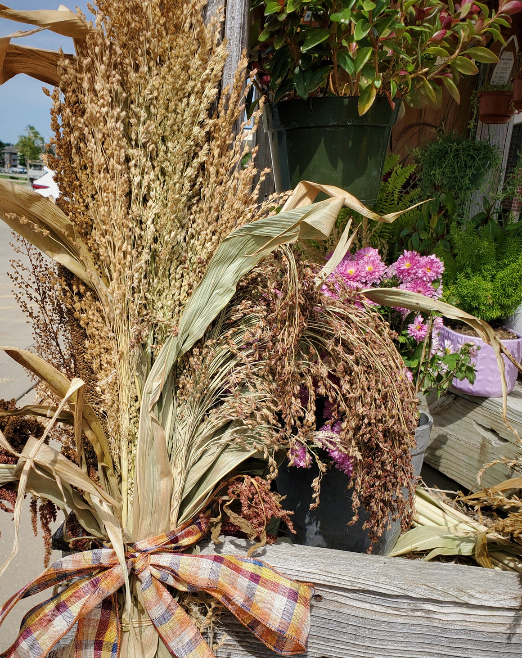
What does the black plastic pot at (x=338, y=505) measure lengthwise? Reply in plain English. Probably 22.0 cm.
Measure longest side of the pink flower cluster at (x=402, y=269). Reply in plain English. Roughly 17.0 cm at its longest.
